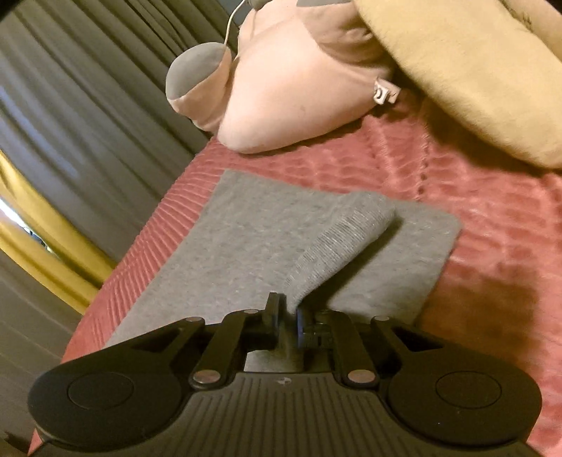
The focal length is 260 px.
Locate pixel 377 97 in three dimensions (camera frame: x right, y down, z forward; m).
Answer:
(0.087, -0.141, 0.215)

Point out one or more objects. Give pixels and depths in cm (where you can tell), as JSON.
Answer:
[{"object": "bedspread", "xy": [492, 246], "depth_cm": 11.4}, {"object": "pants", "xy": [246, 246]}, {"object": "tan pillow", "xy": [474, 70]}, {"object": "pale pink plush toy", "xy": [292, 88], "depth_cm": 24.5}]

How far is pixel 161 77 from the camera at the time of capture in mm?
930

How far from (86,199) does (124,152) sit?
0.875ft

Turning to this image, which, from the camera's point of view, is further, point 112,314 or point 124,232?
point 124,232

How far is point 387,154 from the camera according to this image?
20.5 centimetres

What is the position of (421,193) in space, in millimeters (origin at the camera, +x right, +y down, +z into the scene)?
(95, -35, 166)

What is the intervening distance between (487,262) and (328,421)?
0.124 m

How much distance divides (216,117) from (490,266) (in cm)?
33.2

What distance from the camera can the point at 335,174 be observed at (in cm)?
22.7

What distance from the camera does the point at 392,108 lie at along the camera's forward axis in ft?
0.759

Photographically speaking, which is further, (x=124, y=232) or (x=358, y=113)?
(x=124, y=232)

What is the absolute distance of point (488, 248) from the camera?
0.377 ft

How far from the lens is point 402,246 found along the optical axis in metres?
0.141

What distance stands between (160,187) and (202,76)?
38.29 inches

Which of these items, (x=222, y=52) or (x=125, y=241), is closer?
(x=222, y=52)

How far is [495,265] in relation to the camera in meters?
0.108

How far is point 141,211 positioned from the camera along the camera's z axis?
1072 mm
